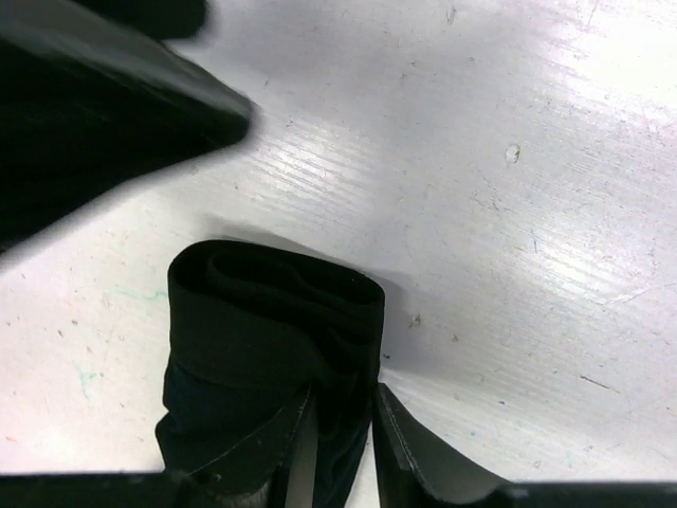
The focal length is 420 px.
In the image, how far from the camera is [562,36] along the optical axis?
0.107 m

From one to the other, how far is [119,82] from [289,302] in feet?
0.290

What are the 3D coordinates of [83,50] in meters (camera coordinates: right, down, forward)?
(-0.041, -0.033, 0.064)

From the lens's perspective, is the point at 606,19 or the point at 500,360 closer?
the point at 606,19

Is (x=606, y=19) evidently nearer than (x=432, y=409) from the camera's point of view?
Yes

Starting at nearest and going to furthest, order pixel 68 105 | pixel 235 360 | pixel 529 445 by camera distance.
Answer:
pixel 68 105, pixel 235 360, pixel 529 445

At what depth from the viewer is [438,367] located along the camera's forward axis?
173 millimetres

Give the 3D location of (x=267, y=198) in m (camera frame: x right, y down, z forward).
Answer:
(-0.030, -0.023, 0.156)

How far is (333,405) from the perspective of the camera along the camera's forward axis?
5.63 inches

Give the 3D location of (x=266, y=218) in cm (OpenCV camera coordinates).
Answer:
(-3.1, -1.6, 16.1)

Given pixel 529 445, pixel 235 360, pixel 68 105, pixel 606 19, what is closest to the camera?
pixel 68 105

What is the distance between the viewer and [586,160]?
120 millimetres

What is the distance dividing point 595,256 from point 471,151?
0.053 m

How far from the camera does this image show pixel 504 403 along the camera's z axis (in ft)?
0.568

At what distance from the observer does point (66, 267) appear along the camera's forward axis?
208 millimetres

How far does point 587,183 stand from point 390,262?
6.8 centimetres

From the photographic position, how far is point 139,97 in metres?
0.070

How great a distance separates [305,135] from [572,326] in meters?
0.115

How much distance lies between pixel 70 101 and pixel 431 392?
163 mm

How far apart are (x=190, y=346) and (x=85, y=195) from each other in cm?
9.1

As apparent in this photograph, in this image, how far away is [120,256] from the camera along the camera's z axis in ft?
0.636

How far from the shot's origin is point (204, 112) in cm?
7.7
